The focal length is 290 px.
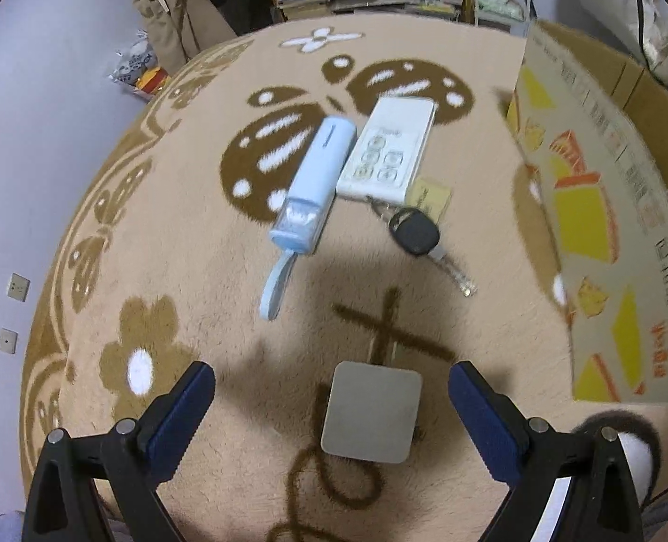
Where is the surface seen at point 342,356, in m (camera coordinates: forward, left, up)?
(0.166, -0.005, -0.050)

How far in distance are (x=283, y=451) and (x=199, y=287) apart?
126mm

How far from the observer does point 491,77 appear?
0.740ft

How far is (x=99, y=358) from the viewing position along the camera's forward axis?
189mm

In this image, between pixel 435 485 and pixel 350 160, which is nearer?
pixel 435 485

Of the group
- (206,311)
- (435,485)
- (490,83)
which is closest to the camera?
(435,485)

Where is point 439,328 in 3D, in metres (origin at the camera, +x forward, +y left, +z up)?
(0.161, -0.063, -0.033)

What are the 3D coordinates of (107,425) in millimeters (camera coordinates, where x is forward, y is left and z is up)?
(165, 196, -131)

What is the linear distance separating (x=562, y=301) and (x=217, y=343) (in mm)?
235

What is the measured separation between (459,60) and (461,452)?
0.368m

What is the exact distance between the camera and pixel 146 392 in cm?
17.1

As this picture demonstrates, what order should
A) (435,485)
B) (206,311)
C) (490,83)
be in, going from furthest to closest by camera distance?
(490,83), (206,311), (435,485)

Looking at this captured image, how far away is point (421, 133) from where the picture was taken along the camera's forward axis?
191mm

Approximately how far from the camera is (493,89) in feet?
0.714

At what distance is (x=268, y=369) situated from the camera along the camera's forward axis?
16.9 cm

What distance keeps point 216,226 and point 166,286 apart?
0.062 meters

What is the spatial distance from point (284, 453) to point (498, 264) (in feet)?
0.586

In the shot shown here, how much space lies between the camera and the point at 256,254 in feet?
0.643

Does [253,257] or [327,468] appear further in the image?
[253,257]

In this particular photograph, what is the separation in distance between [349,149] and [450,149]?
0.260 ft

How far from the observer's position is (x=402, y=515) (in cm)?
12.3

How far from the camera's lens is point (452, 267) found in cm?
17.0

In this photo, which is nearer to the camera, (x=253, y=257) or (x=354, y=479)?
(x=354, y=479)
